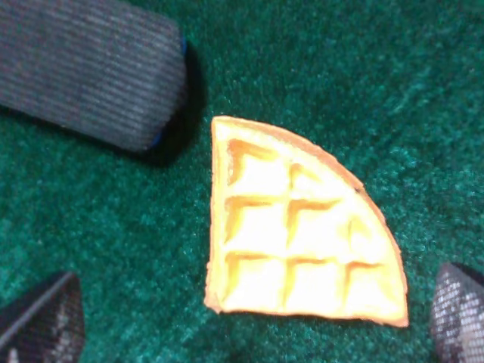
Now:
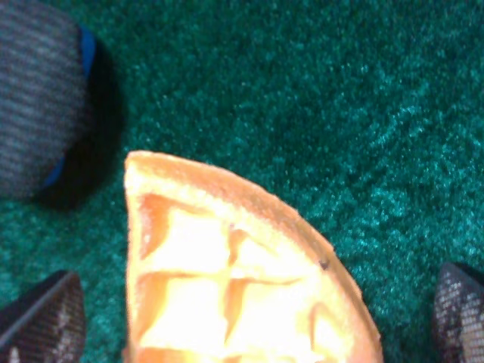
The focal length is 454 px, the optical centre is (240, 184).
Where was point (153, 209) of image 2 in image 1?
[235, 152]
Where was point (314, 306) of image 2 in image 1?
[350, 219]
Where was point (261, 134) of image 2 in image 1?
[305, 107]
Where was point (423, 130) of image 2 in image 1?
[427, 101]
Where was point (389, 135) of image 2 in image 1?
[403, 106]
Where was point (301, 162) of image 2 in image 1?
[336, 127]
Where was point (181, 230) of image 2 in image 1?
[254, 167]
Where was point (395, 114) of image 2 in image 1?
[406, 90]
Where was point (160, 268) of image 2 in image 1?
[240, 193]
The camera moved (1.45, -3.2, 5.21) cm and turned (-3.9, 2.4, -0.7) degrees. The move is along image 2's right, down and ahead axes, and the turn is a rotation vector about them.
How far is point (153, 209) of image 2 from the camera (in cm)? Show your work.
Match in image 1: (235, 152)
Lens distortion: small
Without the rotation = (235, 152) rotated by (3.9, -2.4, 0.7) degrees = (216, 121)
Shift in y = 121 − 209 = -88 px
Pixels from centre = 121 − 184 = -63 px
Depth = (focal length × move down − pixels from centre × move ahead) ÷ shift = (454 × (-3.2) − (-63) × 5.21) ÷ (-88) = (-1452.8 − (-328.23)) ÷ (-88) = -1124.57 ÷ (-88) = 12.8 cm
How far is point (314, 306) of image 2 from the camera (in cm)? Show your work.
Match in image 1: (350, 219)
Lens distortion: small
Without the rotation = (350, 219) rotated by (3.9, -2.4, 0.7) degrees = (330, 189)
Shift in y = 189 − 306 = -117 px
Pixels from centre = 189 − 184 = 5 px
Depth = (focal length × move down − pixels from centre × move ahead) ÷ shift = (454 × (-3.2) − 5 × 5.21) ÷ (-117) = (-1452.8 − 26.05) ÷ (-117) = -1478.85 ÷ (-117) = 12.6 cm
